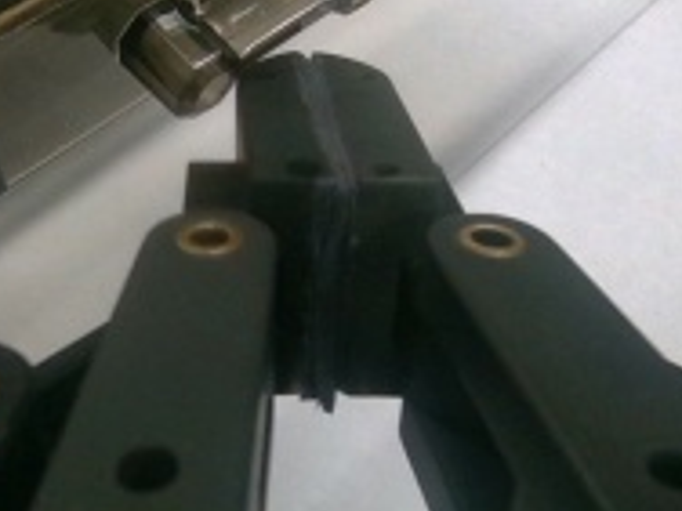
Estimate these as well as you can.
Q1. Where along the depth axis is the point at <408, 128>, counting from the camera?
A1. approx. 4.0 in

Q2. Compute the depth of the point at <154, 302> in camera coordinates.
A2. approx. 2.8 in

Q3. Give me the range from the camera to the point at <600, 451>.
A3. approx. 2.3 in

